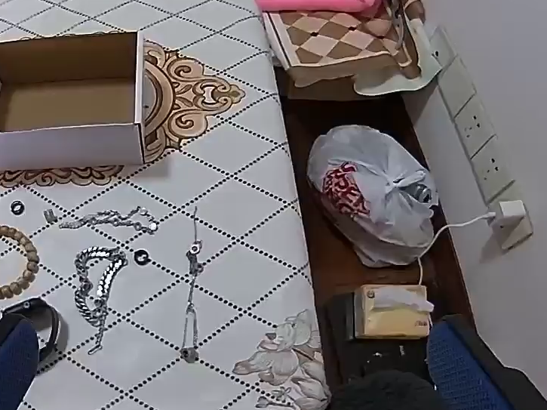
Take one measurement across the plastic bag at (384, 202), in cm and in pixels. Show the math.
Physical size ≈ 30.7 cm
Edge pixels: (332, 129), (422, 254)
Apparent size = √((422 - 332)² + (254 - 129)²) = 154 px
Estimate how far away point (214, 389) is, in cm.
36.5
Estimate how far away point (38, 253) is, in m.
0.405
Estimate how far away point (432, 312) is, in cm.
83.7
